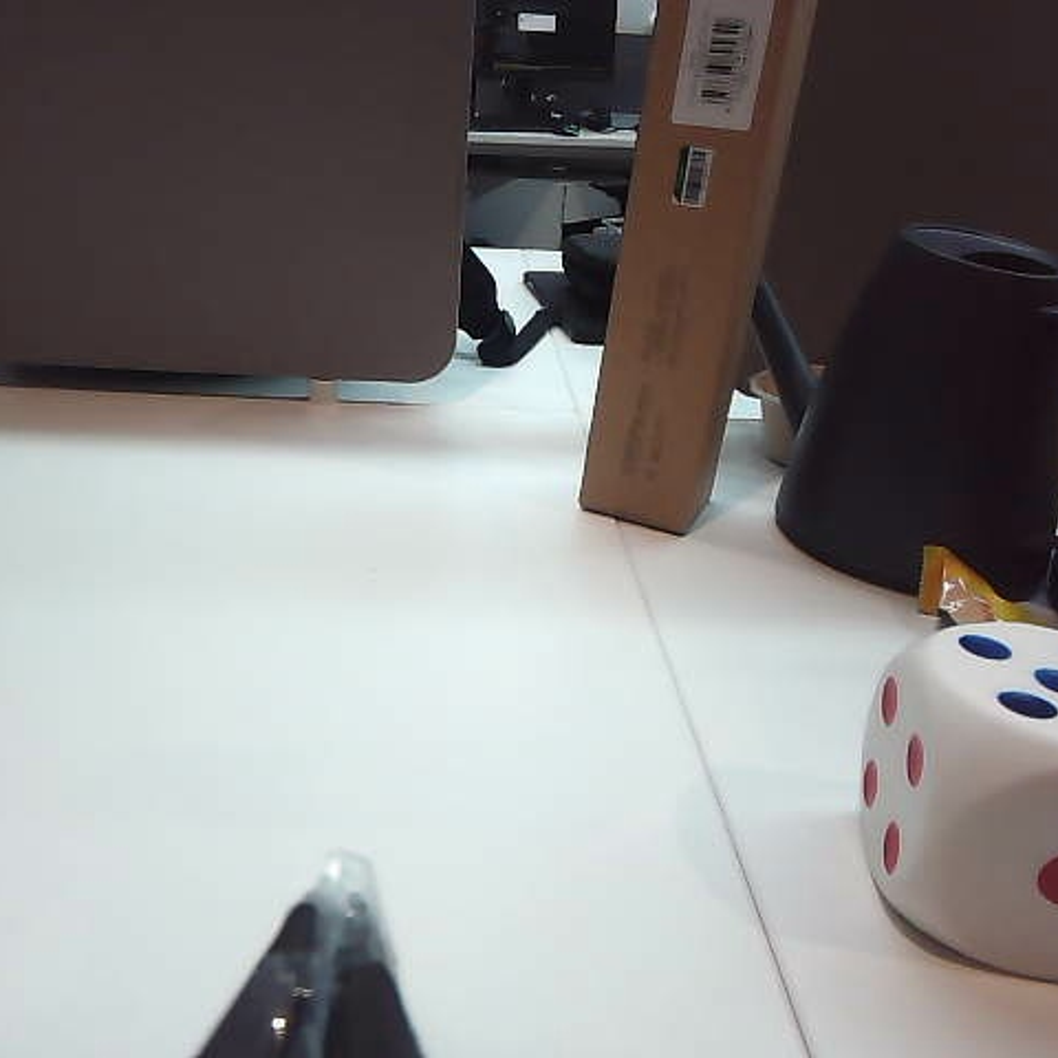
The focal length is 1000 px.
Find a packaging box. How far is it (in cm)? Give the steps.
Location: (728, 56)
Endpoints: (623, 243), (760, 269)
Apparent span = sqrt((760 - 623)^2 + (269 - 243)^2) = 139 px
True span: about 7.4 cm
Depth = focal length * true span / apparent span = 1000 * 7.4 / 139 = 53.2 cm
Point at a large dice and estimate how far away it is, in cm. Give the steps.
Location: (988, 810)
Endpoints: (988, 624), (988, 964)
Apparent span = 964 - 624 = 340 px
True span: about 10.5 cm
Depth = focal length * true span / apparent span = 1000 * 10.5 / 340 = 30.9 cm
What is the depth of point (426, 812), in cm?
36.3
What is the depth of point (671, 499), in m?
0.589
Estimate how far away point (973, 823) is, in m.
0.294
